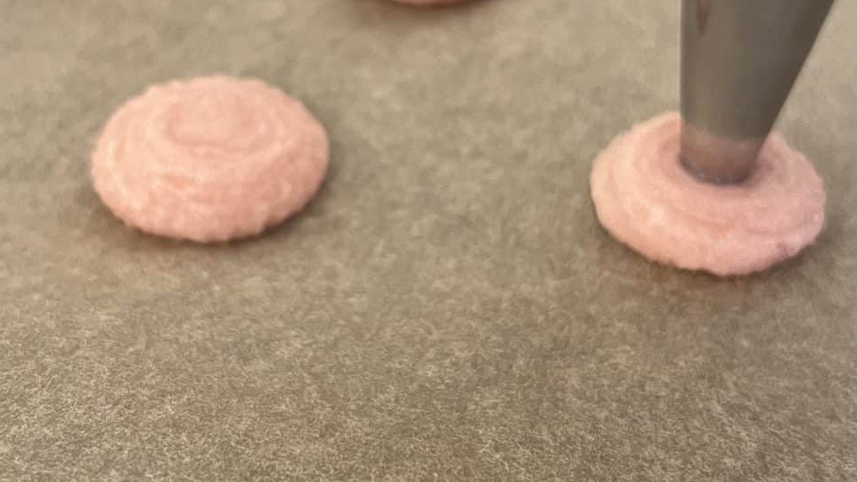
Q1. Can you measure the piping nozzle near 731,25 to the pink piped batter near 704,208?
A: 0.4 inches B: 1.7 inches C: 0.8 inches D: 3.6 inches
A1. B

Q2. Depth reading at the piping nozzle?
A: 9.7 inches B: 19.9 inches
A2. A

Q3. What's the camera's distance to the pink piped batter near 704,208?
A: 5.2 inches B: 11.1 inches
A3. B

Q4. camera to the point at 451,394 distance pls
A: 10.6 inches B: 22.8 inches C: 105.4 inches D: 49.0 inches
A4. A

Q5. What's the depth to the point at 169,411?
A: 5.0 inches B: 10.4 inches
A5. B

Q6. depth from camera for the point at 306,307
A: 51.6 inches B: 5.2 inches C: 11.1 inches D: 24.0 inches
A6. C

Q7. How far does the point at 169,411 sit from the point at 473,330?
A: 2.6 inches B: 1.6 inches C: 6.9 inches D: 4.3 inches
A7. B

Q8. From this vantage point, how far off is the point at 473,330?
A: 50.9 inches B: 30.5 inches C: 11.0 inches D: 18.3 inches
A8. C

